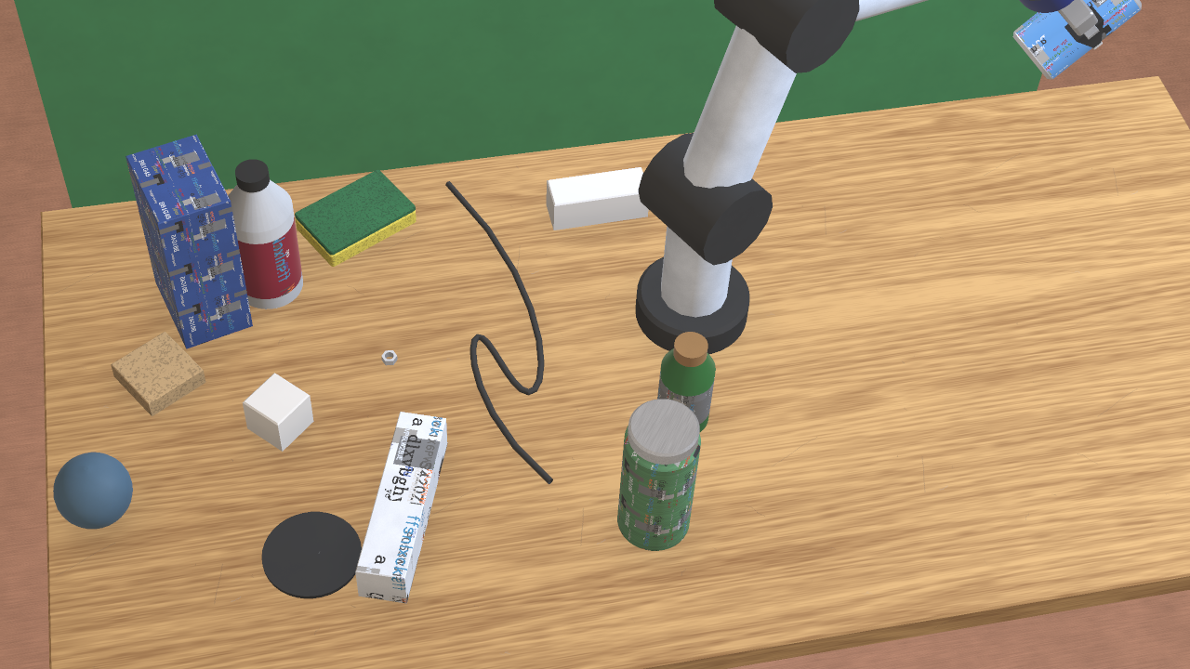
At what distance from the camera does the block at (278,412) appear? Use a full sentence. Answer: Looking through the camera, the block at (278,412) is about 1.60 m away.
between the point at (660,306) and the jar at (658,474) which is further from camera
Use a full sentence. Answer: Of the point at (660,306) and the jar at (658,474), the more distant from the viewpoint is the point at (660,306).
How far would I have to move to get from the point at (743,119) to the jar at (658,474) in a straight line? Use a full sentence. Answer: Measured point to point, the point at (743,119) and the jar at (658,474) are 0.31 m apart.
depth of the point at (638,150)
Use a full sentence. Answer: In this image, the depth of the point at (638,150) is roughly 1.88 m.
